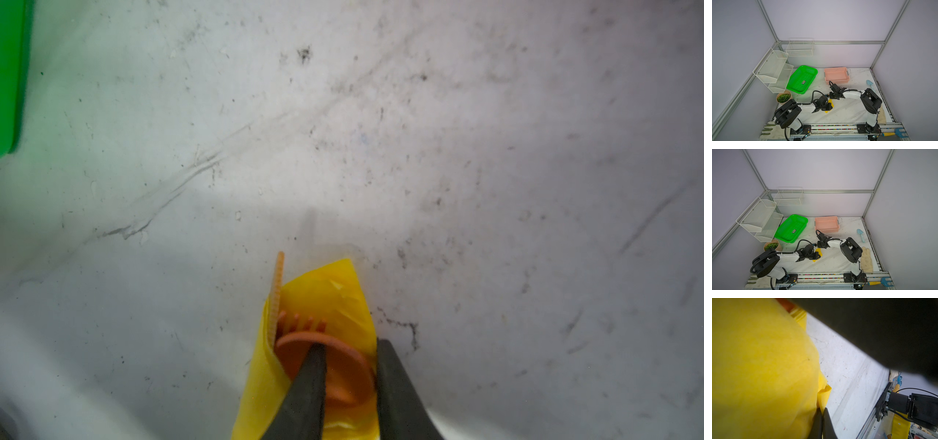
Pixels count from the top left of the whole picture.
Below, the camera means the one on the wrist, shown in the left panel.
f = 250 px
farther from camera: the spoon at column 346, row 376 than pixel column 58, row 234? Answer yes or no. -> no
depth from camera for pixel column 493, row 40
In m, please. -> Maybe 0.075 metres.
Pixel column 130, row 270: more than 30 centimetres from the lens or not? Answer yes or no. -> no
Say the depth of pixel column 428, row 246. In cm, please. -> Pixel column 428, row 246 sits about 8.8 centimetres away.
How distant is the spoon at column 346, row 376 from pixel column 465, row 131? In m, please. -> The distance is about 0.089 metres.
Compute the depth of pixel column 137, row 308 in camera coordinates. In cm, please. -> Estimated at 15.7 centimetres.
